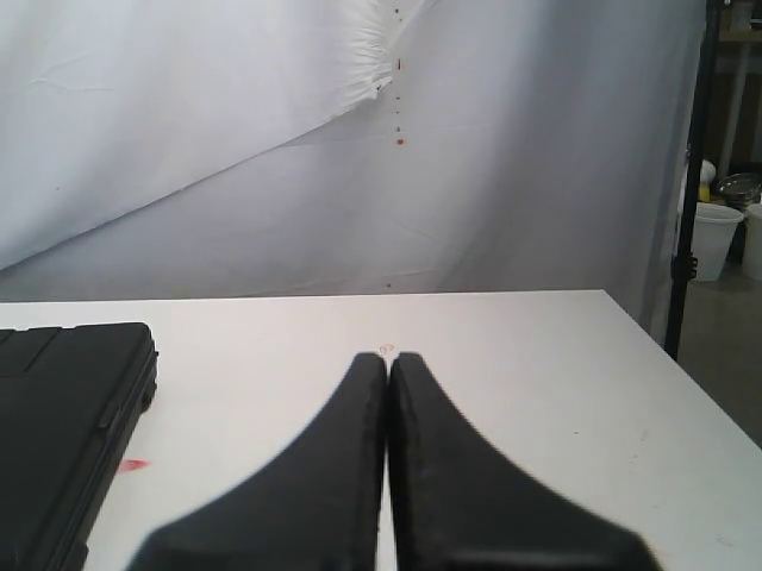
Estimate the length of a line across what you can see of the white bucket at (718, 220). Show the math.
True size ≈ 35.4 cm
Edges: (711, 280), (721, 205)
Apparent size = √((721 − 711)² + (280 − 205)²) = 76 px
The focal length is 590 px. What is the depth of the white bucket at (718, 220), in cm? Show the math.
Distance from the camera = focal length × true size ÷ apparent size = 590 × 35.4 ÷ 76 = 274.8 cm
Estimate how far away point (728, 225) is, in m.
2.657
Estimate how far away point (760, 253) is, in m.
2.801
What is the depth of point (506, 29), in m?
0.937
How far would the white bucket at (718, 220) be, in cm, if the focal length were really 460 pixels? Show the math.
Distance from the camera = focal length × true size ÷ apparent size = 460 × 35.4 ÷ 76 = 214.3 cm
